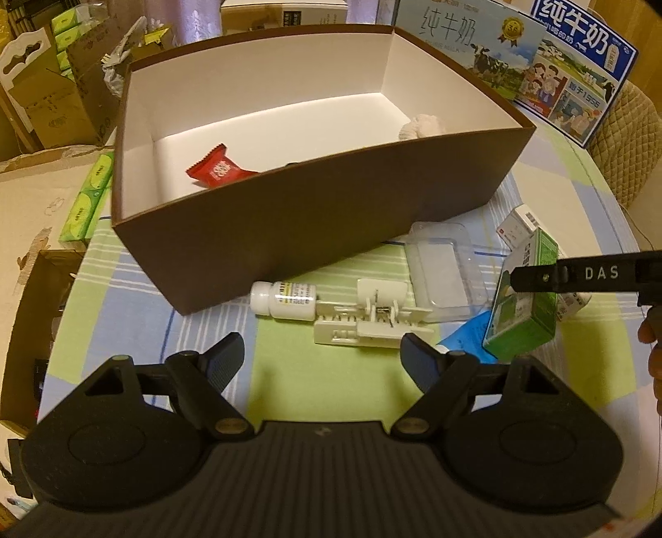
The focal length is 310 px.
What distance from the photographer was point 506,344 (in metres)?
0.200

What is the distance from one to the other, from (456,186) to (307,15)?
0.328 meters

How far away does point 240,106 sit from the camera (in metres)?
0.348

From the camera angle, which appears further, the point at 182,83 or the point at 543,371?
the point at 182,83

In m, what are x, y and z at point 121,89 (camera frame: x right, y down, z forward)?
(-0.634, -0.545, 0.702)

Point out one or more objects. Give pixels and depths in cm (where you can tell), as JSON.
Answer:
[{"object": "white pill bottle", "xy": [286, 300], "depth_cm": 21.6}, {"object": "clear plastic tray", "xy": [445, 273]}, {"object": "brown box", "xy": [315, 232], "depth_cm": 21.1}, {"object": "red candy packet", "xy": [218, 168], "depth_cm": 27.3}, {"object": "white plastic clip", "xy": [372, 319], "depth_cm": 19.6}]

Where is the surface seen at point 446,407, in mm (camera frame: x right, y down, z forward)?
(31, 36, 66)

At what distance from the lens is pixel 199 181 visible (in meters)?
0.298

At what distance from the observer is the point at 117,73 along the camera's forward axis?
0.665 meters

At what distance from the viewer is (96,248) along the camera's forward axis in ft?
0.824

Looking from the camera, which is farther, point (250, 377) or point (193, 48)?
point (193, 48)

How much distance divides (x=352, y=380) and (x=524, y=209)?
0.797 feet

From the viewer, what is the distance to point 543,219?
32.2 cm

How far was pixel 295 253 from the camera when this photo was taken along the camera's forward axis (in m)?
0.224

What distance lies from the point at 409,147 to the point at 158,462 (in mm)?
190

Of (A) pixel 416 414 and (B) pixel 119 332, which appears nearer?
(A) pixel 416 414

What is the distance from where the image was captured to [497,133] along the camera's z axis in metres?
0.202

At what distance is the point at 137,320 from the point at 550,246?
1.203ft
